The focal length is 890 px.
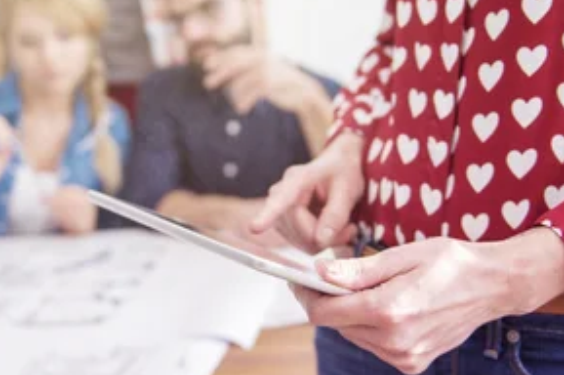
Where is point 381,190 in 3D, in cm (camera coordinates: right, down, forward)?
(7, 0, 67)

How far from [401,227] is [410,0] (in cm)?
16

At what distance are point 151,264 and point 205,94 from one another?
0.96 ft

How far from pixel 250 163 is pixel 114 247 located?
26cm

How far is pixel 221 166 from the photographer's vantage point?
4.70 ft

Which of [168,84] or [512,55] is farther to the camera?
[168,84]

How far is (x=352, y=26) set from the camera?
4.77ft

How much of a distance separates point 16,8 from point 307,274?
109cm

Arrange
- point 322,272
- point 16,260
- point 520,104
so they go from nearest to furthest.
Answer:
point 322,272, point 520,104, point 16,260

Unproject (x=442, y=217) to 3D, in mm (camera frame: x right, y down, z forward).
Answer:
(106, 20, 609)

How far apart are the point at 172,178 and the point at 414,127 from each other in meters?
0.85

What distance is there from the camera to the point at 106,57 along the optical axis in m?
1.43

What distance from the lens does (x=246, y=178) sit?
1.43 meters

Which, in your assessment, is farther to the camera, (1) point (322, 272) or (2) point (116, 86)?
(2) point (116, 86)

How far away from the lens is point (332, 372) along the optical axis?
673mm

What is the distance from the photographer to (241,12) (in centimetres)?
143

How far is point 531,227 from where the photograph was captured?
0.52m

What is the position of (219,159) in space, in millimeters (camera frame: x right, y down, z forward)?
(-101, -46, 1431)

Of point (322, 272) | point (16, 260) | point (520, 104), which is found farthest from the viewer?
point (16, 260)

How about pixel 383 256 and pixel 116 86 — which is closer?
pixel 383 256

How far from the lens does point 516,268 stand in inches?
19.5

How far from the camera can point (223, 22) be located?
1.43 meters

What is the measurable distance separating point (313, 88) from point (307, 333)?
48 centimetres
